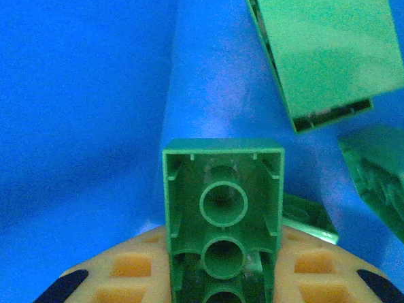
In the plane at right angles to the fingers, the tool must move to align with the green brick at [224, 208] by zero centimetres to the right and two centimetres up.
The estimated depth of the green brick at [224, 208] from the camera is eight centimetres.
